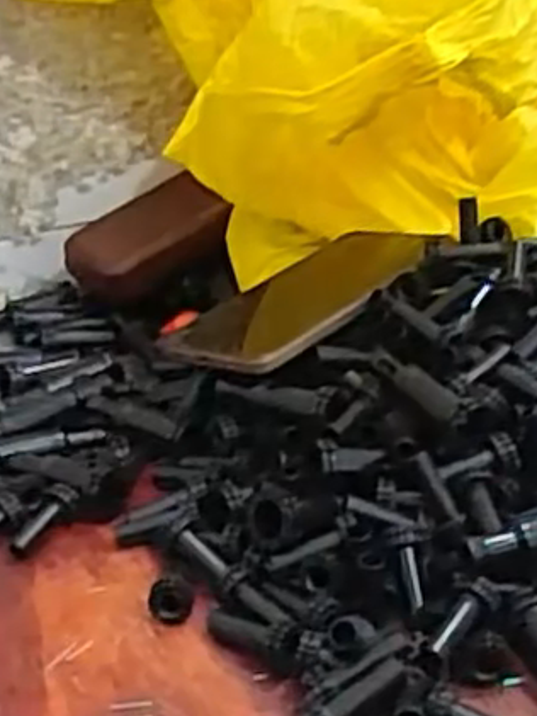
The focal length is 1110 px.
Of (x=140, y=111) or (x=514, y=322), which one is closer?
(x=514, y=322)

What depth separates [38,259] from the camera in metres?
0.726

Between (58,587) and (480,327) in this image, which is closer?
(58,587)

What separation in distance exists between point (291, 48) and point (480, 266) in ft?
0.492

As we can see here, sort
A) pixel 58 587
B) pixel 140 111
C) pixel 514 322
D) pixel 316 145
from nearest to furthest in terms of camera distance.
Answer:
pixel 58 587
pixel 514 322
pixel 316 145
pixel 140 111

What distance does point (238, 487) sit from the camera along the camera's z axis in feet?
1.594

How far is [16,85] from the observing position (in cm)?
67.6

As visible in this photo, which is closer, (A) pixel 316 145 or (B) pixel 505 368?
(B) pixel 505 368

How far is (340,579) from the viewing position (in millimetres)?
430

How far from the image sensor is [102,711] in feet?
1.299

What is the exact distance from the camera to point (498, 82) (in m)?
0.467

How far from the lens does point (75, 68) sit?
68.6 cm

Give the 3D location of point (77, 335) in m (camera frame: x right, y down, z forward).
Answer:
(-0.117, -0.013, 0.674)

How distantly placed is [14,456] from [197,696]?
0.606 ft

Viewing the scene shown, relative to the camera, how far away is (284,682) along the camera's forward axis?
0.403m

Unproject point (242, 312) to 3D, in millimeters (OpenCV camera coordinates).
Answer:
(-15, -25, 607)

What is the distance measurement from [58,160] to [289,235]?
6.27 inches

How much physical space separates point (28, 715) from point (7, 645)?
0.133ft

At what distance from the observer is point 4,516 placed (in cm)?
49.5

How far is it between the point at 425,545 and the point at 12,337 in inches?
13.54

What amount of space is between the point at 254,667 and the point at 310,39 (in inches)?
10.48

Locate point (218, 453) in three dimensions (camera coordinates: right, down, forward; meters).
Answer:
(-0.024, 0.045, 0.527)

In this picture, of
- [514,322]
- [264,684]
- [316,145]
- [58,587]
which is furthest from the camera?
[316,145]
